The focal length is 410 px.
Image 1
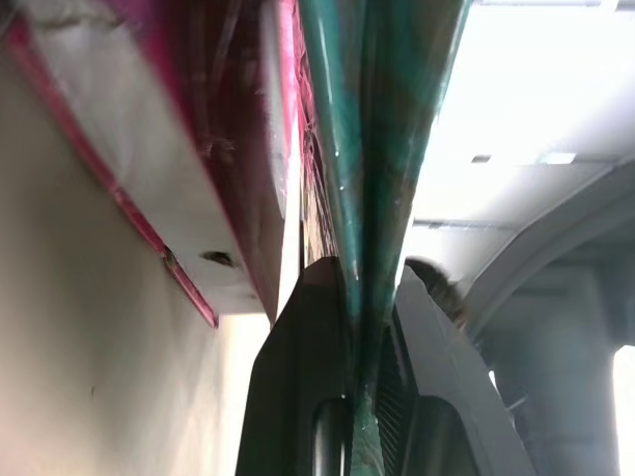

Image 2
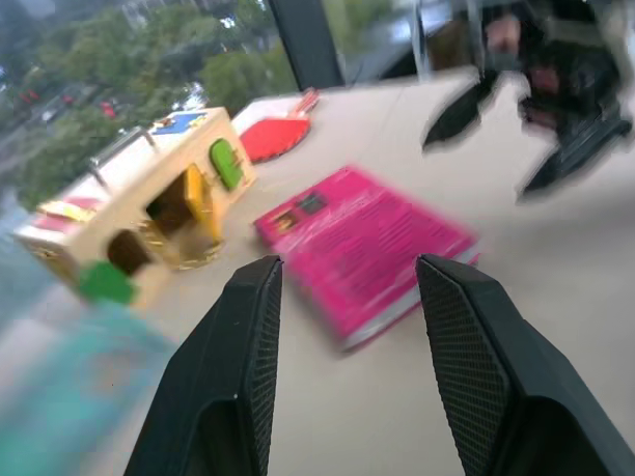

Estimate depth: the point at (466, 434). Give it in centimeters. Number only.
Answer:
7.3
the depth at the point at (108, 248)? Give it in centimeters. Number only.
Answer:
45.1
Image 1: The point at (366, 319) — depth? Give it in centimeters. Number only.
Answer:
6.8
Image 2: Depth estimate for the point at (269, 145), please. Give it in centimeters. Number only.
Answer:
70.1
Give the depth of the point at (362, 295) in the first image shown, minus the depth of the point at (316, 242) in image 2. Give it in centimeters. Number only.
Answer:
-37.3
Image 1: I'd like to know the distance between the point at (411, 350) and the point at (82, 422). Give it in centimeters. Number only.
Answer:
8.3
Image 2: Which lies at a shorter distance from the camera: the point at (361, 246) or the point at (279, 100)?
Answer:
point at (361, 246)
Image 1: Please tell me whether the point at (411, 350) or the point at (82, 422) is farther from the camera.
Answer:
point at (82, 422)
